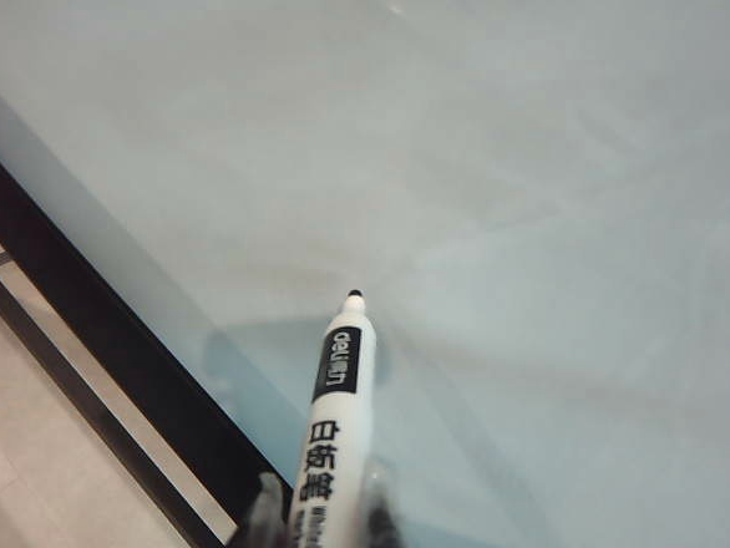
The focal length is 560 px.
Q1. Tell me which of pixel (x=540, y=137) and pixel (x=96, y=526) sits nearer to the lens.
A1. pixel (x=540, y=137)

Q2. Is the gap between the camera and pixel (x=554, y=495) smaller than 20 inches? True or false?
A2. true

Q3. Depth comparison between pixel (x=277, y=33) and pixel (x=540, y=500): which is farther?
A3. pixel (x=277, y=33)

